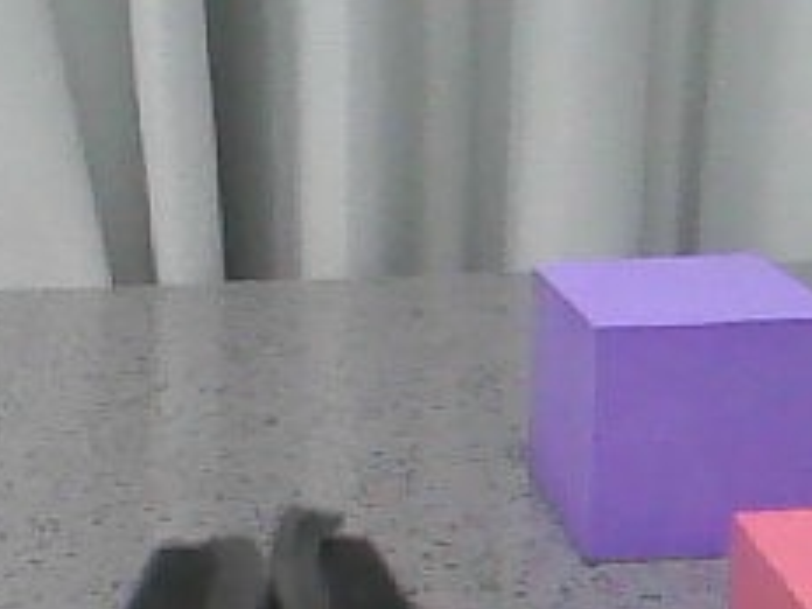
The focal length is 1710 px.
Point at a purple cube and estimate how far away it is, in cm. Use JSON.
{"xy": [687, 386], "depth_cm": 40.4}
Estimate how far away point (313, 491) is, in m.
0.46
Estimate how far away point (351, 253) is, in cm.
68.4
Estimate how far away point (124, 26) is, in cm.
67.0
